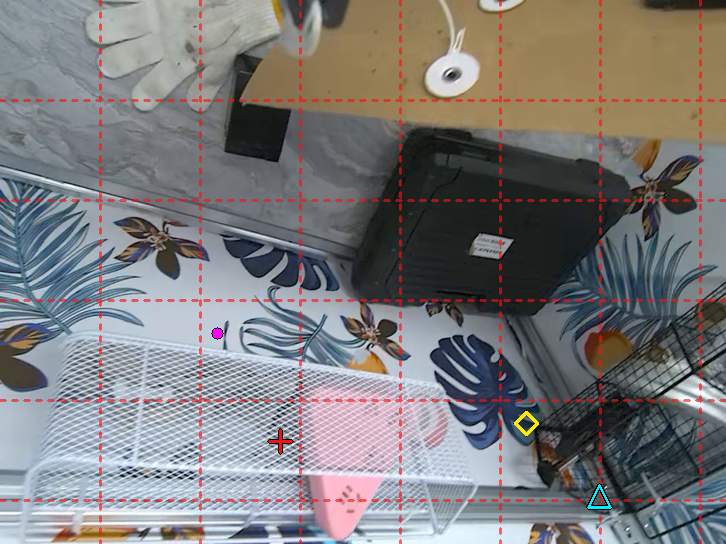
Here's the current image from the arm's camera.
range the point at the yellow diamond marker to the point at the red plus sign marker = 542 millimetres.
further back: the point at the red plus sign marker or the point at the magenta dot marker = The point at the magenta dot marker.
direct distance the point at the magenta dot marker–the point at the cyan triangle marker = 580 millimetres.
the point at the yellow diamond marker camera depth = 806 millimetres.
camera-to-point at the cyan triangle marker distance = 711 millimetres.
